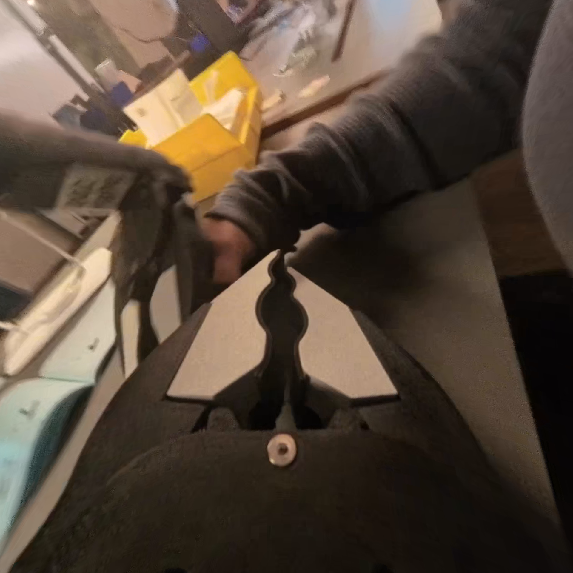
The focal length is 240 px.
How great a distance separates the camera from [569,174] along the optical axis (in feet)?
0.35

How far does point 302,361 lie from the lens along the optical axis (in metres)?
0.07

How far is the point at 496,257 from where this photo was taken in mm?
779

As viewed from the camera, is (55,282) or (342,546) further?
(55,282)

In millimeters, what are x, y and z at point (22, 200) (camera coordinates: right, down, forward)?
(-124, -41, 113)

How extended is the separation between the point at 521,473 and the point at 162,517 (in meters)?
0.14

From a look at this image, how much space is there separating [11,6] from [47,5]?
615.2cm

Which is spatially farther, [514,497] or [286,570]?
[514,497]

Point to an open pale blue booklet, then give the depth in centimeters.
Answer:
(40, 409), 23.0 centimeters

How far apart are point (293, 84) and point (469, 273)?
21.86 inches

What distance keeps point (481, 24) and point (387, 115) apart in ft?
0.22

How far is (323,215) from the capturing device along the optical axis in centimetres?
19.0

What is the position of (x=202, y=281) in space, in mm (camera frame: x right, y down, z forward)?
(-39, -2, 110)

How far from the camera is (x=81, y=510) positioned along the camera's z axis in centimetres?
4.5

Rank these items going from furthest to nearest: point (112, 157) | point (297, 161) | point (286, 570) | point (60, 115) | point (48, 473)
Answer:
1. point (60, 115)
2. point (48, 473)
3. point (297, 161)
4. point (112, 157)
5. point (286, 570)

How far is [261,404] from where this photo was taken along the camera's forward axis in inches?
6.34

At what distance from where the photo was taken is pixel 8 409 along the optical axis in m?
0.26

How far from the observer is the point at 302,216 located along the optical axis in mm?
185
